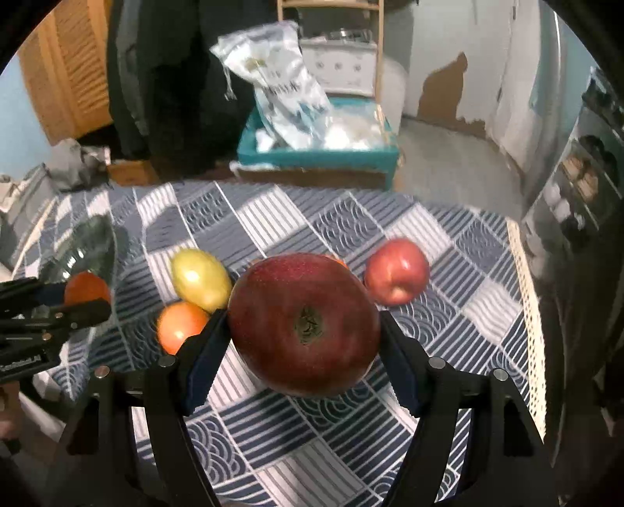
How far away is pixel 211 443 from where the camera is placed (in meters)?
0.163

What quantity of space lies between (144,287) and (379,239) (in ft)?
1.029

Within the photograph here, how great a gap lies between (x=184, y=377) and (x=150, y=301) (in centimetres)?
24.7

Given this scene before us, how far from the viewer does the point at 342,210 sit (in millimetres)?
320

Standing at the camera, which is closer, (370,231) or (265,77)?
(370,231)

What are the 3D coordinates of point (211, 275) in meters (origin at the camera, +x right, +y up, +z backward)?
(-0.091, -0.023, -0.231)

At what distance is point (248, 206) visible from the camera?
13.08 inches

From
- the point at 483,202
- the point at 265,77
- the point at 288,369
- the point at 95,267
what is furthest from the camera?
the point at 483,202

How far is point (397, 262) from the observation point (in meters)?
0.217

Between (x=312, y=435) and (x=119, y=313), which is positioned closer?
(x=312, y=435)

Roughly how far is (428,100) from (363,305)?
1646 millimetres

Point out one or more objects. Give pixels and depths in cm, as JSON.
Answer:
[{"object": "blue box", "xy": [312, 155], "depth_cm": 45.5}]

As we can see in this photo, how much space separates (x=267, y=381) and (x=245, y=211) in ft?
0.906

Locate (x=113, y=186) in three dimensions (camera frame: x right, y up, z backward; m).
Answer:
(-0.844, 0.295, -0.805)

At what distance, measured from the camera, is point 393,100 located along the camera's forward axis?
84.1 centimetres

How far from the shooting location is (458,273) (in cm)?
26.8

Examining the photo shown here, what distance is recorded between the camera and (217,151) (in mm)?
763

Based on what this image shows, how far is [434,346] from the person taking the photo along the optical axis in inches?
8.79
